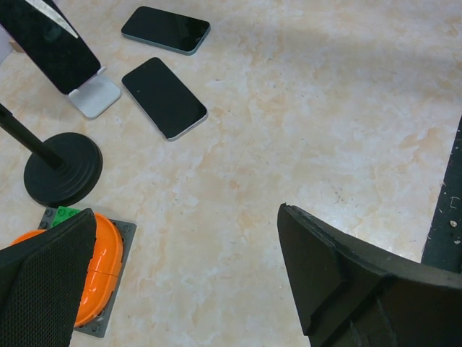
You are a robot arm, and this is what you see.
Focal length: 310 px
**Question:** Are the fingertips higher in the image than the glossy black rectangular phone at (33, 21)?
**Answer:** No

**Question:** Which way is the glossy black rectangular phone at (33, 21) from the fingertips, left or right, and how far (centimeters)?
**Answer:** left: 20.1

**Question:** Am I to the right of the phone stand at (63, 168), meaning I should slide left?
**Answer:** Yes

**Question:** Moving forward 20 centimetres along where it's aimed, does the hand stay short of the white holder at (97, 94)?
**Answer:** Yes

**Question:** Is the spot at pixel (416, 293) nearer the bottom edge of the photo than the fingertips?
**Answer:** Yes

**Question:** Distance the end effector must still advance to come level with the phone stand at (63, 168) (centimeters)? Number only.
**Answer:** 19.6

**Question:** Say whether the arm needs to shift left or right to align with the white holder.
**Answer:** left

